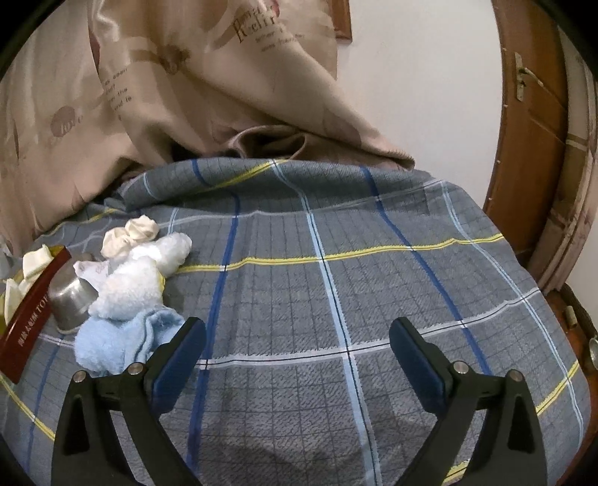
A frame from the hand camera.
From where the picture was taken, pixel x=381, y=169 is about 28.1 cm away.
Looking through the camera, pixel x=380, y=233 is about 26.9 cm away.
Comparing pixel x=255, y=103 and pixel x=455, y=289, the more distant object is pixel x=255, y=103.
